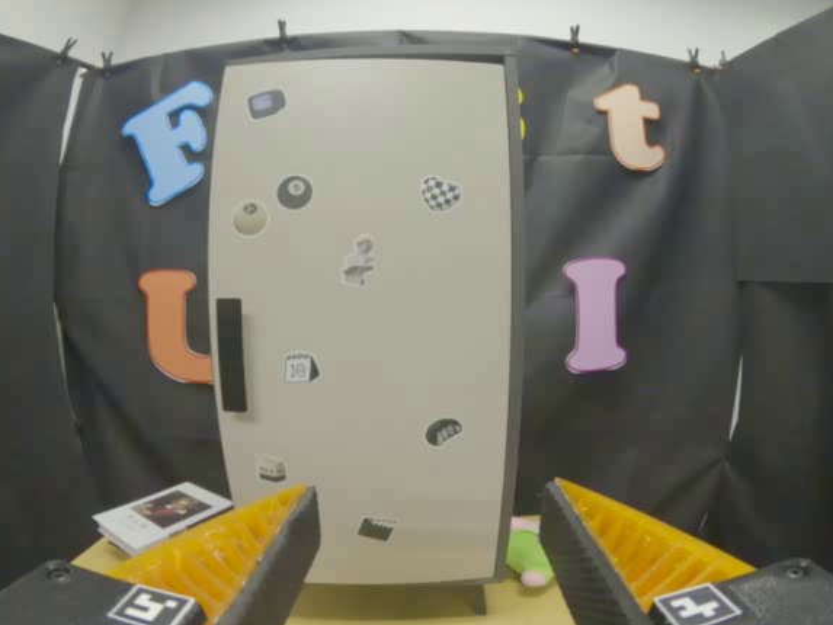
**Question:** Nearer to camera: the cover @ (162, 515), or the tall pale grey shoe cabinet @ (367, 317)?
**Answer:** tall pale grey shoe cabinet

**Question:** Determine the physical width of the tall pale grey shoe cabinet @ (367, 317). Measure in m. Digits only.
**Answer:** 0.381

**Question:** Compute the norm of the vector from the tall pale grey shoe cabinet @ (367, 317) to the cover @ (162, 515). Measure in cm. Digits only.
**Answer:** 65.3

